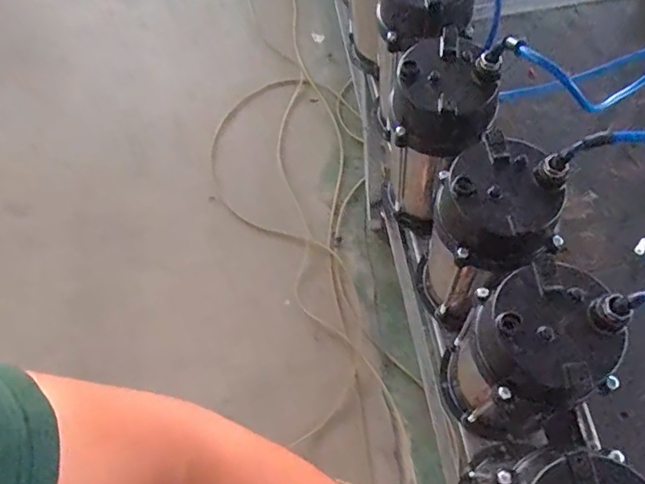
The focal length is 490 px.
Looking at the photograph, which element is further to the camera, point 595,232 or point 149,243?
point 149,243

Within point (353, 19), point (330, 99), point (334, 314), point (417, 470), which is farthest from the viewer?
point (330, 99)

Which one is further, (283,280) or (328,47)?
(328,47)

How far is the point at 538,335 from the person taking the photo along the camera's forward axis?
1.304 ft

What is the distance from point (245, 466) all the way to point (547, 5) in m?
0.895

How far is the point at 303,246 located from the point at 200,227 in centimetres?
32.4

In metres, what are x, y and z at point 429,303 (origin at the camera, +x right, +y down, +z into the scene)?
(0.149, 0.086, 0.672)

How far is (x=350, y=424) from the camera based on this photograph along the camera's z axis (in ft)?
4.594

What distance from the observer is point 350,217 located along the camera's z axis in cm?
166.5

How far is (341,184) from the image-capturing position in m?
1.719

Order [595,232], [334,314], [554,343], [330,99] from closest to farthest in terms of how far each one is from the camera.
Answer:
1. [554,343]
2. [595,232]
3. [334,314]
4. [330,99]

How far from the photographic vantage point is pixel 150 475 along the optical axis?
28.7cm

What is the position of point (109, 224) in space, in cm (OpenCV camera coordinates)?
(-66.8, -5.5, 161.4)

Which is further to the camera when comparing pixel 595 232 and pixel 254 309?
pixel 254 309

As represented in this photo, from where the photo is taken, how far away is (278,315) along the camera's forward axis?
1551 mm

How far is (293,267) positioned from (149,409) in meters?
1.273

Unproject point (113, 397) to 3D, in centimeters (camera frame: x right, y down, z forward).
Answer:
(-12.3, 9.2, 30.3)

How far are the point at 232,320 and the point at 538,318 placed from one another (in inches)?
49.44

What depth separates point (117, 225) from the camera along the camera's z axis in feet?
5.243

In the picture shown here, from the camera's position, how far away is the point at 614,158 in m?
0.732

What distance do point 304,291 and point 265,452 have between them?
1226mm

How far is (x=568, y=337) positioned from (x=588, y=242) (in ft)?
1.191

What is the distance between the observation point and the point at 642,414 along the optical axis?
2.038 ft
